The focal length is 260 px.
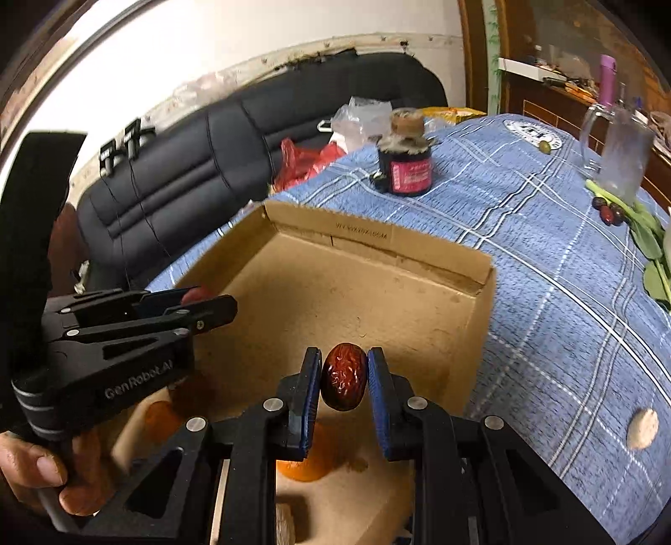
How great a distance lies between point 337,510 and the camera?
0.102 metres

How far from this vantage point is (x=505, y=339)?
0.488ft

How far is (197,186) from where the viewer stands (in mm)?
838

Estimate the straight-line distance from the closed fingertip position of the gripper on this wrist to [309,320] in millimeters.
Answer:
58

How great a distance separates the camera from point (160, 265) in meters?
0.924

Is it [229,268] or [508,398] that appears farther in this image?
[229,268]

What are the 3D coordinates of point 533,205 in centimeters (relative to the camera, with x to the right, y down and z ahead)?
(20.9, -9.1, 21.5)

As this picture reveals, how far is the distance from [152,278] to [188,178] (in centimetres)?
48.0

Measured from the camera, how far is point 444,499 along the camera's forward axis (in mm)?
38

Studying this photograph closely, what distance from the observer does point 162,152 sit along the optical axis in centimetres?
72.0

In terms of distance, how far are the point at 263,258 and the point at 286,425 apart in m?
0.181

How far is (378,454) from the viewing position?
0.395 feet

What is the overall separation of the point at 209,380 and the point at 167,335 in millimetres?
91

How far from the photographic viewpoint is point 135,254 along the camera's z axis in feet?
2.788

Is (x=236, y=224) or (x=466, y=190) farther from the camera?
(x=466, y=190)

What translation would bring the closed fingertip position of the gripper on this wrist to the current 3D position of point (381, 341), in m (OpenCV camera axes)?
(0.024, -0.002, 0.033)

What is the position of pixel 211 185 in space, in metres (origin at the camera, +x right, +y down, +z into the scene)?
(-0.504, -0.398, 0.849)

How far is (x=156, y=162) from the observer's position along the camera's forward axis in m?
0.727

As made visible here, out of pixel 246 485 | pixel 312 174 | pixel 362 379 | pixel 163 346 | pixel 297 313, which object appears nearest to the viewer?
pixel 246 485

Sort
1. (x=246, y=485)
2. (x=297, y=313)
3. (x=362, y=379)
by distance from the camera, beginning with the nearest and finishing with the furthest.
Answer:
(x=246, y=485)
(x=362, y=379)
(x=297, y=313)

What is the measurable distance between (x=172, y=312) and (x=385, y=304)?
13.6 centimetres

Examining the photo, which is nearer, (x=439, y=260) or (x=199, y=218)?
(x=439, y=260)

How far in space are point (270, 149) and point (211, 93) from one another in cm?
36.4

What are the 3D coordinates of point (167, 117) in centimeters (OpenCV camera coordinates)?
(-78.3, -76.7, 76.5)

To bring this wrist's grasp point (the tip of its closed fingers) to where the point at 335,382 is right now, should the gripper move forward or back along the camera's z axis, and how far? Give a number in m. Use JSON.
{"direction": "back", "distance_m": 0.023}

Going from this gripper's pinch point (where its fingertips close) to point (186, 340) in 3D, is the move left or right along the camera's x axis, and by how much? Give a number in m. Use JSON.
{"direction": "left", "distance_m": 0.064}

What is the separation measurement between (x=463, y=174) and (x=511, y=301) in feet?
0.585
